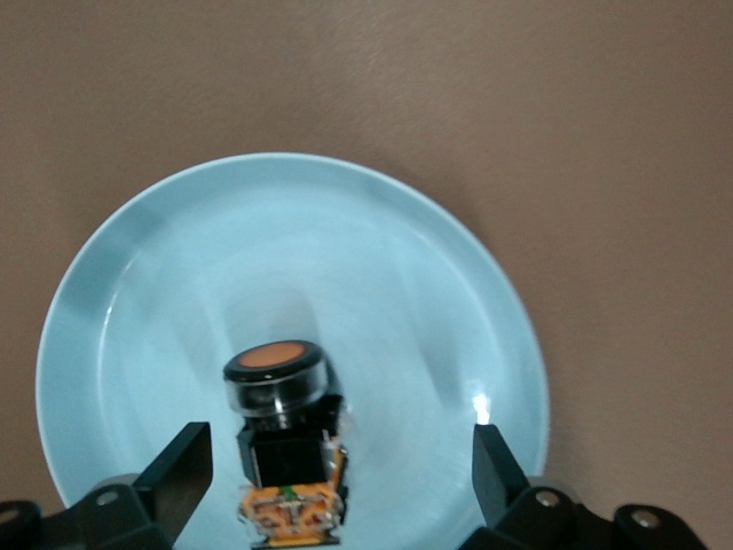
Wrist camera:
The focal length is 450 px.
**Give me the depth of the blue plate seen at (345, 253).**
Estimated at 16.4cm.

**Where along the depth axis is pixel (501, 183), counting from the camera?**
Estimated at 16.1cm.

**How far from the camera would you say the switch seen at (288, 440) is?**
I'd say 14.9cm.

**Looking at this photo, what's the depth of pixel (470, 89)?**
About 15.7cm from the camera.

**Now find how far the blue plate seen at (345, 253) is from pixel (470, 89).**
approx 7.4cm

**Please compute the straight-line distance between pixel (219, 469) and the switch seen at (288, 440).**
~5.1cm

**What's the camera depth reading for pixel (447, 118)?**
Looks like 15.9cm.

